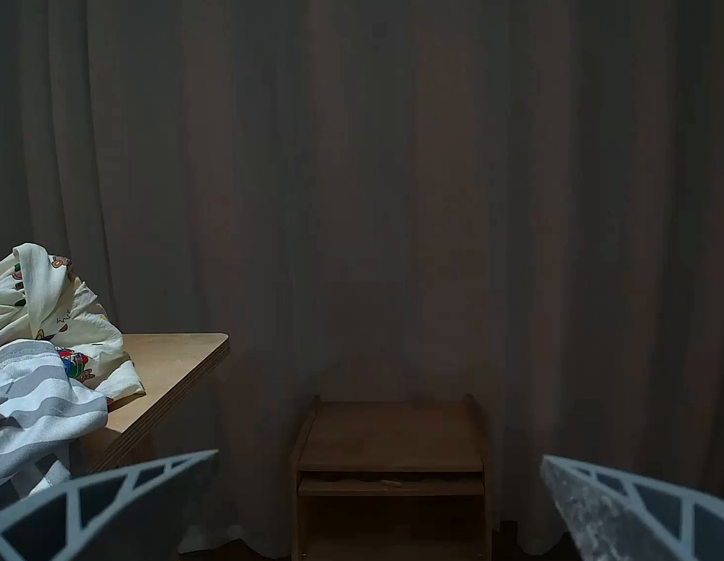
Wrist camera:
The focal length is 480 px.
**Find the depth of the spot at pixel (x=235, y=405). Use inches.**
Roughly 44.7 inches.

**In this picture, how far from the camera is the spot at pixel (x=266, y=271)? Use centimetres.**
107.1 centimetres or so.

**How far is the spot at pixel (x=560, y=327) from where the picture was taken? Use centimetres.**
It's 102.2 centimetres away.

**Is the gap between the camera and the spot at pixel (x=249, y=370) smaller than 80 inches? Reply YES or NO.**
YES

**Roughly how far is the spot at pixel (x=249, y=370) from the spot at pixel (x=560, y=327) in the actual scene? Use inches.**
Estimated: 28.3 inches.

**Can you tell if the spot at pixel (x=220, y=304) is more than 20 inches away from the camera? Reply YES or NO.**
YES

